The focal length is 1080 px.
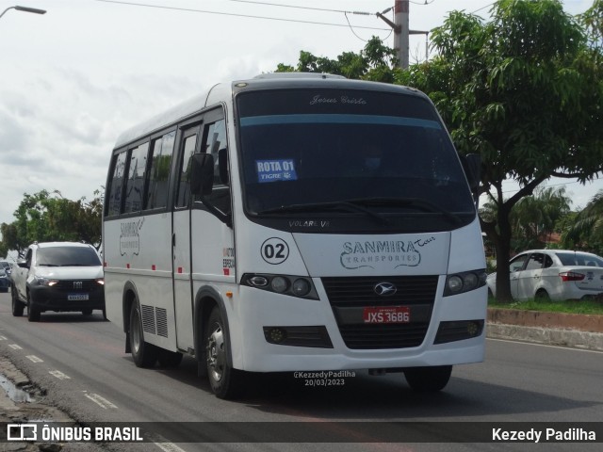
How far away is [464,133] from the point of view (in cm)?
2058

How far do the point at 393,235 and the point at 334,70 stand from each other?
81.3 ft

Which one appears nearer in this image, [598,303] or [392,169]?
[392,169]

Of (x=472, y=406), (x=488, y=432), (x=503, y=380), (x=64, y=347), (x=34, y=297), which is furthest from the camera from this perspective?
(x=34, y=297)

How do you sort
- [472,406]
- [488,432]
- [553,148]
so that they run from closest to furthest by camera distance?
[488,432] < [472,406] < [553,148]

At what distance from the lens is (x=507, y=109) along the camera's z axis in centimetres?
2053

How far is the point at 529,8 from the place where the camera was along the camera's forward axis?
65.5 feet

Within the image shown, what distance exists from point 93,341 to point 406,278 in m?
9.84

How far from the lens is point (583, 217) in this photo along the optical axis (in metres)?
42.8

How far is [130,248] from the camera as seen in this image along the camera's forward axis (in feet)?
45.3

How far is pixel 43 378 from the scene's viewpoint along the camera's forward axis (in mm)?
12547

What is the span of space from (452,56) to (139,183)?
9.75 m

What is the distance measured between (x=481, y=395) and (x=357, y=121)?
2.91 m

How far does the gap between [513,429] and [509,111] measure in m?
13.0

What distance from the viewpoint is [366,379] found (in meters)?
11.9

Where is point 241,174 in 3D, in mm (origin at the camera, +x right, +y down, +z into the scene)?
(-532, -457, 9570)

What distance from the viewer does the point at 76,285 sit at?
23.9 meters

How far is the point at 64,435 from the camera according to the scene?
8672mm

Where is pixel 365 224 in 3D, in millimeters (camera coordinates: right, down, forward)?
(555, -12, 9391)

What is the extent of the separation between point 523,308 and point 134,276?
859 cm

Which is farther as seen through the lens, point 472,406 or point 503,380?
point 503,380

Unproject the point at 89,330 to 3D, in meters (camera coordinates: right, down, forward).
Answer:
(-4.06, 2.02, 20.66)

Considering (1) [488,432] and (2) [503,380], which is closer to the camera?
(1) [488,432]
